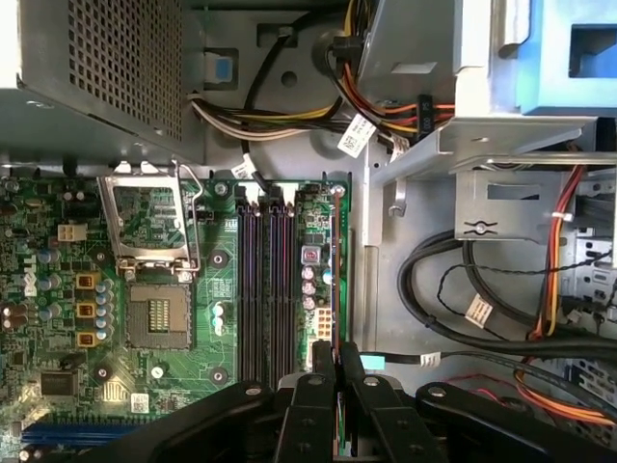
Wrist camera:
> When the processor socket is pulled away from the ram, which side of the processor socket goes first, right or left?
Left
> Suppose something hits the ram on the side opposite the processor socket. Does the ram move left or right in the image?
Left
